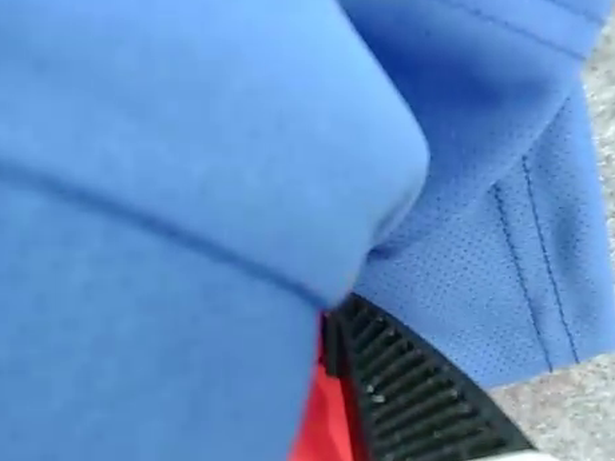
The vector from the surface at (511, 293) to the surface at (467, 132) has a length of 4 centimeters.
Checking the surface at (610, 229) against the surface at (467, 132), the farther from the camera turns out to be the surface at (610, 229).
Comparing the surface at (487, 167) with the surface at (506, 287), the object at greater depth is the surface at (506, 287).
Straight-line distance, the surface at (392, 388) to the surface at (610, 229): 7 centimeters.
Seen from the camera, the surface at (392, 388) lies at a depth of 9 centimeters.
